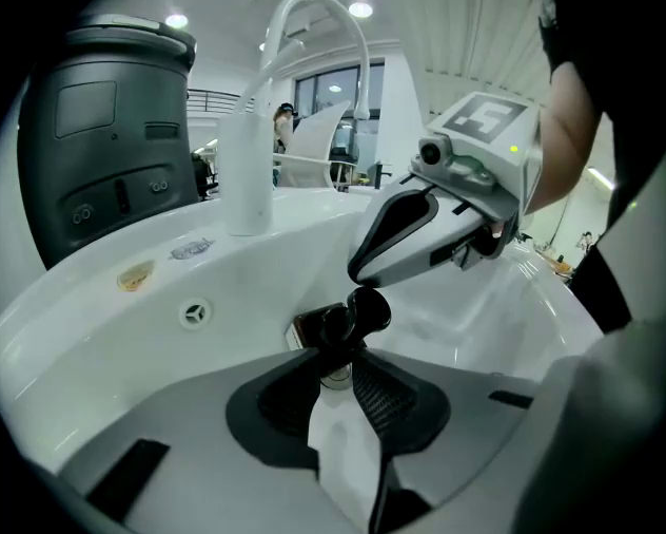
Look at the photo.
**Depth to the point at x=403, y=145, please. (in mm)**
3628mm

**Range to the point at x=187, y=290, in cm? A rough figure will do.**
10cm

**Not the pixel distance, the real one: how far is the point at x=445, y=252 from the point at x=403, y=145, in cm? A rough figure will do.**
524cm

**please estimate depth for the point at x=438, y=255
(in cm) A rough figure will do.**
10cm

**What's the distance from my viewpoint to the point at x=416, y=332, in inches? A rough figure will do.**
10in

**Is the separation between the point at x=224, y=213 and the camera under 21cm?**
yes

